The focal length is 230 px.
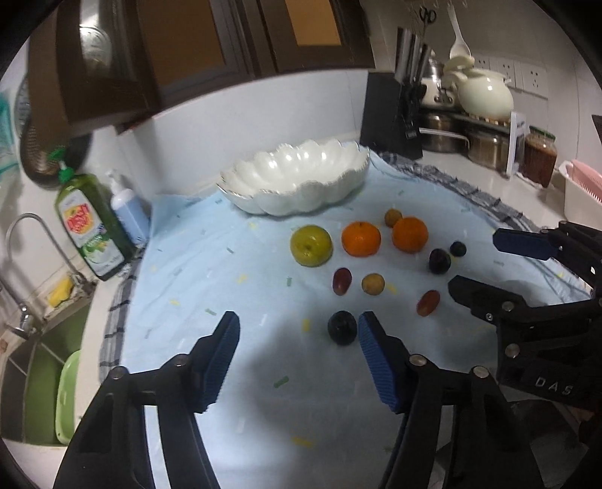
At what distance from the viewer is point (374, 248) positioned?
0.254 m

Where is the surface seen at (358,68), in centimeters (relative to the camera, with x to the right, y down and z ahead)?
(18.9, -58.6, 53.0)

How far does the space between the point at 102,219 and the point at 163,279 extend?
7.78 inches

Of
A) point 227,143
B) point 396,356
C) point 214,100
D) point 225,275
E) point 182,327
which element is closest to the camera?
point 396,356

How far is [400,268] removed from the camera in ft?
0.779

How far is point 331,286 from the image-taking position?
240 mm

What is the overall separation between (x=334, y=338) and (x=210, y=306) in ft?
0.487

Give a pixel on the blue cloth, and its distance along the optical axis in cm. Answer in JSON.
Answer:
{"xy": [233, 271], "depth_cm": 29.2}

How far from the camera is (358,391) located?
0.490ft

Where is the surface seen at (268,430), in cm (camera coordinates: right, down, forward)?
(-2.2, 13.0, 13.5)

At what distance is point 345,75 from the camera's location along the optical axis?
1.553 ft

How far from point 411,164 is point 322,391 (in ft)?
1.589

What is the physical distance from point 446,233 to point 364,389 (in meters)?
0.225

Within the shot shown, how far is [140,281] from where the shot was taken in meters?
0.312

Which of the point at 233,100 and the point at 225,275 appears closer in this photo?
the point at 225,275

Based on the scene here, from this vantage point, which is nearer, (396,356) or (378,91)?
(396,356)

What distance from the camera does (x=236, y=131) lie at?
45.3cm

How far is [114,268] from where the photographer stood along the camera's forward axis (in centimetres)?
36.2
